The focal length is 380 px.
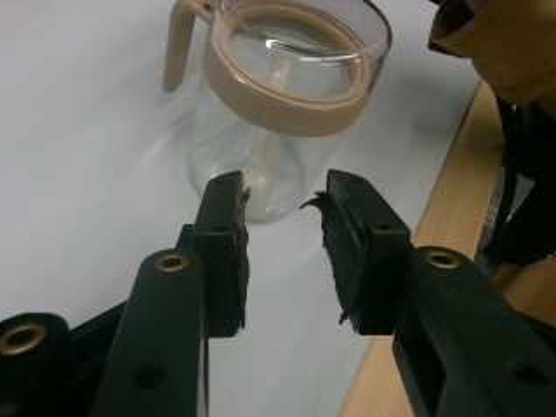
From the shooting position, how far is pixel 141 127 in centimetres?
24.1

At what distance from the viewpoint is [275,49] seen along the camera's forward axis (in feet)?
0.543

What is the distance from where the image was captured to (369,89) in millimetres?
176

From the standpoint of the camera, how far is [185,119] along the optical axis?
0.255 m

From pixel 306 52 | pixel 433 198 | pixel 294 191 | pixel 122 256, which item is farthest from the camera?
pixel 433 198

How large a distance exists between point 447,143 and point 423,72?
9.8 centimetres

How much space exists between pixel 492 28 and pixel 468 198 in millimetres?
120

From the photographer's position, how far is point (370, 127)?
1.016ft

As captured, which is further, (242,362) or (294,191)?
(294,191)

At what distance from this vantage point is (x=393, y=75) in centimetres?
36.4

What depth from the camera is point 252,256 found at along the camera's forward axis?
214mm

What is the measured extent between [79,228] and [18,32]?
167mm

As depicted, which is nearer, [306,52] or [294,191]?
[306,52]

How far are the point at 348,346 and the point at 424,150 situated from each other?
0.606 feet

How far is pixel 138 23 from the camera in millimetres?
297

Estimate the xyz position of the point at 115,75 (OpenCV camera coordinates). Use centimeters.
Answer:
(-11.4, -9.4, 25.9)

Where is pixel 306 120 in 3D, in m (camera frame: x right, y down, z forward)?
(0.012, -0.036, 0.155)

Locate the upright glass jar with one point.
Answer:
[285, 105]
